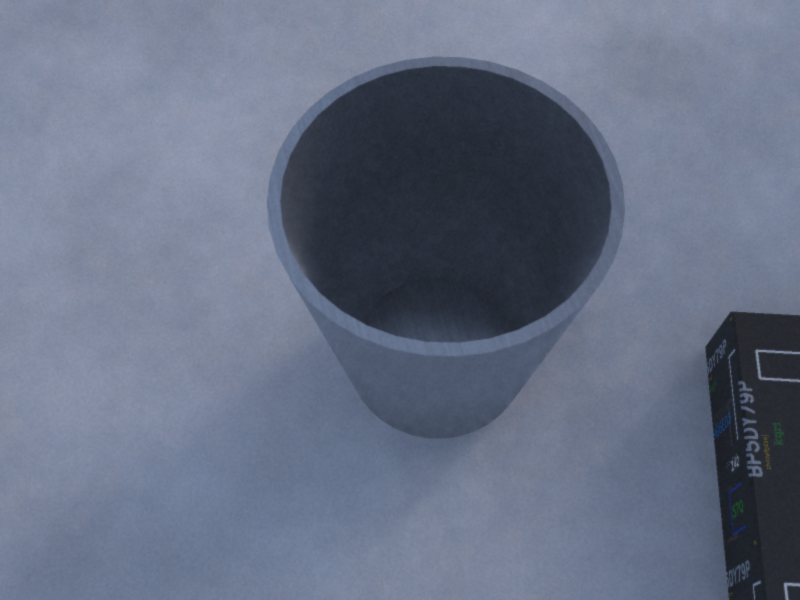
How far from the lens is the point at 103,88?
327 mm

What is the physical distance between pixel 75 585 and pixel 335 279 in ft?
0.369

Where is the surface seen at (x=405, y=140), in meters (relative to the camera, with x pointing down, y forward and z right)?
(-0.042, 0.231, 0.001)

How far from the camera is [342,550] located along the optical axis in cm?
24.9

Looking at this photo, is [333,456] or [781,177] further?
[781,177]

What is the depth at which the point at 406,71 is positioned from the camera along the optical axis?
0.213 m

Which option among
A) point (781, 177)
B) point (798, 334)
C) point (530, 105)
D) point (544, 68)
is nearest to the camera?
point (530, 105)

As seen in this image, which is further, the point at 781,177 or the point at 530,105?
the point at 781,177

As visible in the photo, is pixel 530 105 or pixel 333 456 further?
pixel 333 456

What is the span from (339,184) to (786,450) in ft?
0.451

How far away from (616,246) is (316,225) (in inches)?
3.04

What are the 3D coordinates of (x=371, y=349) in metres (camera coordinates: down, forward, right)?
(0.010, 0.186, -0.006)

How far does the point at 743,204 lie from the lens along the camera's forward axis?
299 millimetres

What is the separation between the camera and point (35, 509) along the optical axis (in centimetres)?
25.5

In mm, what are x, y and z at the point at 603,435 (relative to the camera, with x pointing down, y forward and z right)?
(41, 263, 61)

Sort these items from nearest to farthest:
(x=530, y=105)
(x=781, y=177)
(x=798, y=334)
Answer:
(x=530, y=105), (x=798, y=334), (x=781, y=177)

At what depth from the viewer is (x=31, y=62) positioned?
333mm

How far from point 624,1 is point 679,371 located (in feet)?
0.512

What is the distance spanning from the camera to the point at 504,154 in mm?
231

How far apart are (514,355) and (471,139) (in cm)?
7.0

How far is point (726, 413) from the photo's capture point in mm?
251

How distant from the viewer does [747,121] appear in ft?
1.034
